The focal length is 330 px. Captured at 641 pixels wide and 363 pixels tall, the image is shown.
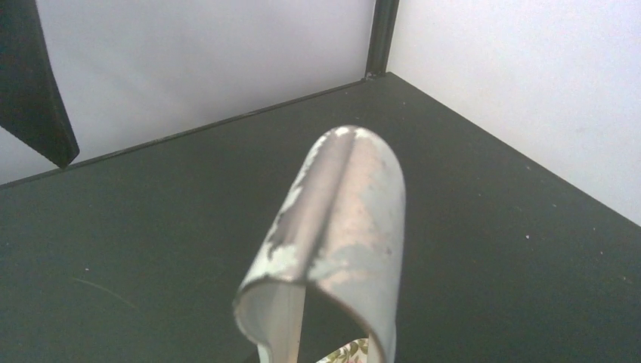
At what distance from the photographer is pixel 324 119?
0.488 meters

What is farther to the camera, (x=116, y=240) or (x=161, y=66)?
(x=161, y=66)

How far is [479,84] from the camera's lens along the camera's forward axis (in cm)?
49.3

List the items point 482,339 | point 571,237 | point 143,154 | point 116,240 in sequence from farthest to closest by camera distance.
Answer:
point 143,154 > point 571,237 > point 116,240 > point 482,339

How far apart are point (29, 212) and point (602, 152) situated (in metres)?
0.654

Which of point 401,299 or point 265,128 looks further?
point 265,128

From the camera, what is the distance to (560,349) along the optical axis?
0.262m

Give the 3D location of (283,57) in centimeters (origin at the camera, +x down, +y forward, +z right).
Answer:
(-20.6, 53.8, -5.4)

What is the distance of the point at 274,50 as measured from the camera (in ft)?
1.712

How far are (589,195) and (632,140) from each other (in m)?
0.073

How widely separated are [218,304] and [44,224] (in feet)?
0.686

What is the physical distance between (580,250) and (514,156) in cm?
15.3

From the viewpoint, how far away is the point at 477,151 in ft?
1.464

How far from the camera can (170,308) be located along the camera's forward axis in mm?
273

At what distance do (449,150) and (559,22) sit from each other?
0.190 m

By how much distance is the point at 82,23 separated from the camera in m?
0.374

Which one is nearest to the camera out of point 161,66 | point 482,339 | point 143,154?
point 482,339

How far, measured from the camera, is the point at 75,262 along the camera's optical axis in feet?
0.985

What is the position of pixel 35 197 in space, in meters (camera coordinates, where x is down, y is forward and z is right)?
(0.016, 0.356, -0.309)

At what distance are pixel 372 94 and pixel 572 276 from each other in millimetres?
369

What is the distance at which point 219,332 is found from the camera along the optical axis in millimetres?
261

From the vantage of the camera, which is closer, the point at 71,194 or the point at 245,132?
the point at 71,194

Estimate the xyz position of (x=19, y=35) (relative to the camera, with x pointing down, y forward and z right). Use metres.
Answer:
(-0.056, 0.124, -0.114)
